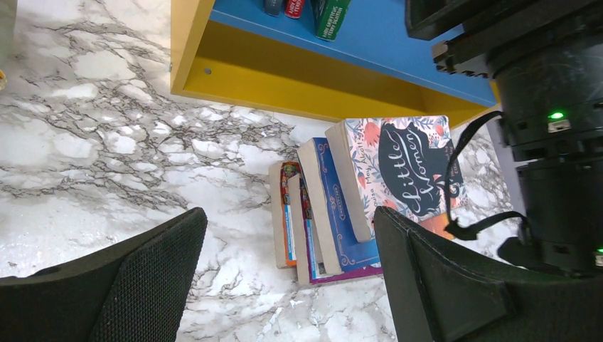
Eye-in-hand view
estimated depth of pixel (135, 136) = 341 millimeters.
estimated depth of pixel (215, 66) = 412 millimeters.
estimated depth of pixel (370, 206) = 321 millimeters.
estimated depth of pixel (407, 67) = 413 millimeters.
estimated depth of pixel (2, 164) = 273 millimeters.
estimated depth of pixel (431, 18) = 158 millimeters.
